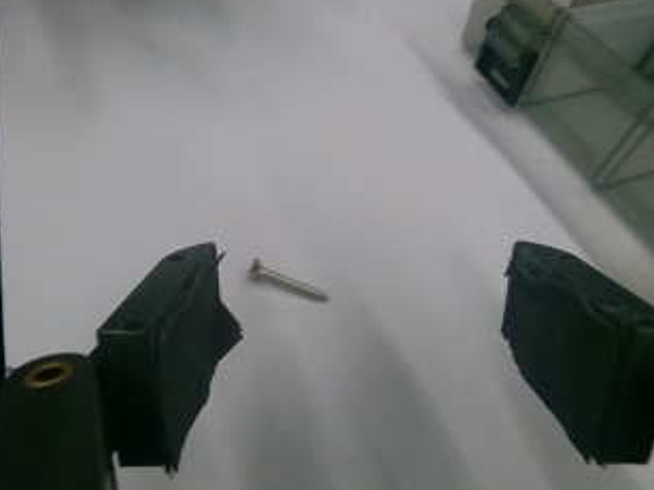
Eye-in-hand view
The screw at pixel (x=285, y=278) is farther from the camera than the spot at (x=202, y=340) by fifty-eight millimetres.
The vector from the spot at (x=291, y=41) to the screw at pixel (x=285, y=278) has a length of one hundred twenty-seven millimetres.
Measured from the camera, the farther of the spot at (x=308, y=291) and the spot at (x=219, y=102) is the spot at (x=219, y=102).
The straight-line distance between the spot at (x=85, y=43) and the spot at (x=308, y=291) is one hundred fifty-seven millimetres.
